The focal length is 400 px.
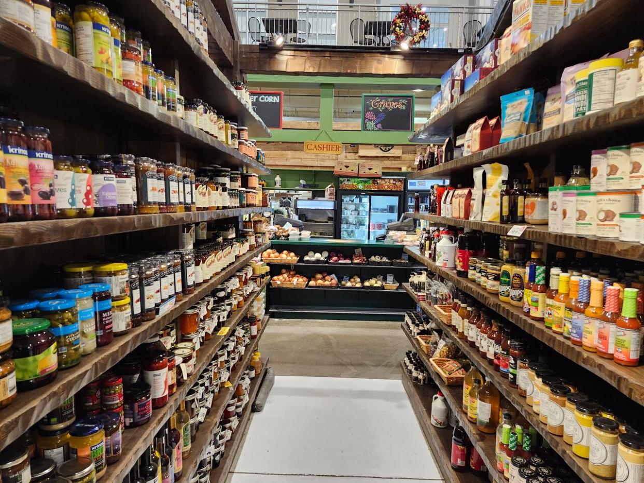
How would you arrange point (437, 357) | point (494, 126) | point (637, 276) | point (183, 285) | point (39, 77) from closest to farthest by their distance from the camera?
point (39, 77) < point (637, 276) < point (183, 285) < point (494, 126) < point (437, 357)

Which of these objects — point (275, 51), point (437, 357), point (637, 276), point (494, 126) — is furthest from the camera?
point (275, 51)

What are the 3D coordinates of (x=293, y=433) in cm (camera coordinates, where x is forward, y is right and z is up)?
(321, -23, -153)

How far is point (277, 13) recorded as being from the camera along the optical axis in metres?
9.02

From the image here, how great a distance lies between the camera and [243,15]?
870 centimetres

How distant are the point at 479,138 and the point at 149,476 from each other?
232cm

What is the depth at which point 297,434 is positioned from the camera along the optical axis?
10.5ft

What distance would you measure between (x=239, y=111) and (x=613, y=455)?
9.89 ft

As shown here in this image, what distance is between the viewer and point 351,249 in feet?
21.7

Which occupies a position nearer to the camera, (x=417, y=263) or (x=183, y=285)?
(x=183, y=285)

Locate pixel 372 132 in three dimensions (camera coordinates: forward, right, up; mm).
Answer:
(7660, 962, 2077)

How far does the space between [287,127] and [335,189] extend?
1.58 m

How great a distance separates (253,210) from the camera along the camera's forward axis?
10.7ft

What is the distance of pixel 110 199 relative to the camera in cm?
122

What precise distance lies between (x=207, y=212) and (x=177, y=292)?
459 millimetres

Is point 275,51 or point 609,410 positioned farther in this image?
point 275,51

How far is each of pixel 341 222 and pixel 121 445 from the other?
23.2ft

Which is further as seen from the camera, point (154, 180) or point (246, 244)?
point (246, 244)

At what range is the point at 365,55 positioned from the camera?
566cm

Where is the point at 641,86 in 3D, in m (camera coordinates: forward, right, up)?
(1.14, 0.90, 0.44)

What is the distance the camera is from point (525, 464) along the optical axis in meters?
1.72

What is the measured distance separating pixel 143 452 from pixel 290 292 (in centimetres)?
490

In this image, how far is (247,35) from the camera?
754 centimetres
